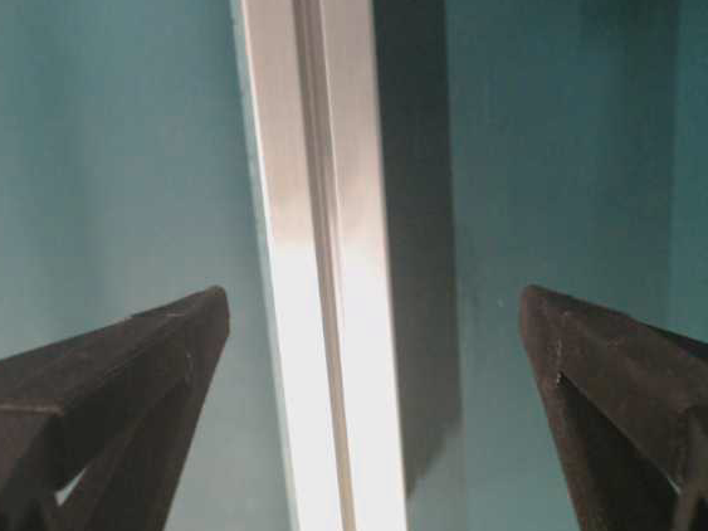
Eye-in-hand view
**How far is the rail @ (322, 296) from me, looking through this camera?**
approximately 20.0cm

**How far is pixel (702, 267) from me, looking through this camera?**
approximately 25.6cm

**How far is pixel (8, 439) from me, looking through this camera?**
approximately 8.2cm

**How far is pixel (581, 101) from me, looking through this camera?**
approximately 24.1cm

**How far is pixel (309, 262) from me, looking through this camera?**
approximately 19.7cm

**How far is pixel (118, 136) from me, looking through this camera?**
approximately 24.9cm

